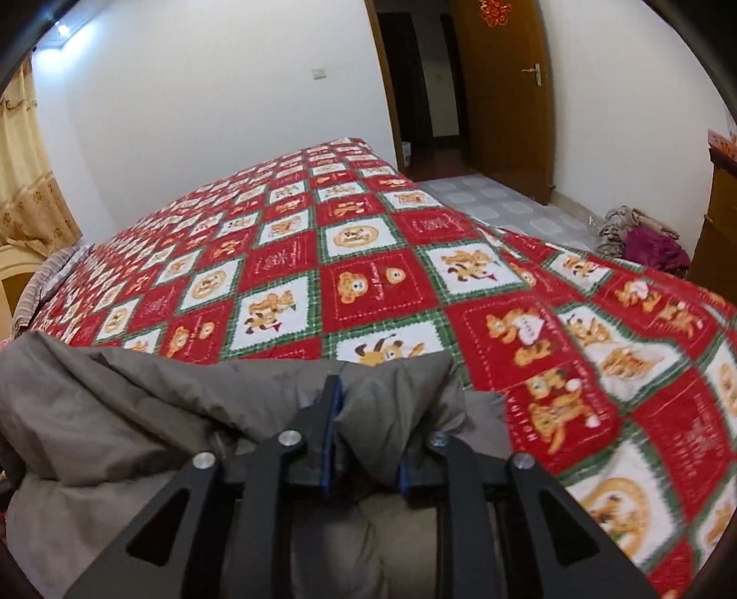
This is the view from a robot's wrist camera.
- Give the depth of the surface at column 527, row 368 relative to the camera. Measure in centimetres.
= 15.2
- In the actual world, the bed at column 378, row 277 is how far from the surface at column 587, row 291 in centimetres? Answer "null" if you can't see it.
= 22.4
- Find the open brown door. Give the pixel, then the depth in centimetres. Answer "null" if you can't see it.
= column 507, row 92, 132.9 centimeters
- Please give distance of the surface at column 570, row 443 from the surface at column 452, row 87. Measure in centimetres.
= 409.2
